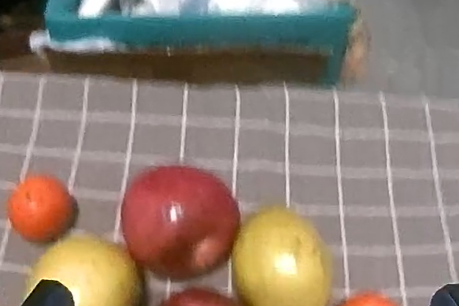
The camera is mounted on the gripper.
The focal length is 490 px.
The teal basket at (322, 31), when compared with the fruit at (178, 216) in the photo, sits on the right.
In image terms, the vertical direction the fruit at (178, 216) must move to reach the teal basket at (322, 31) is up.
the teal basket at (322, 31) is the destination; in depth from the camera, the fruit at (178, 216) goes farther
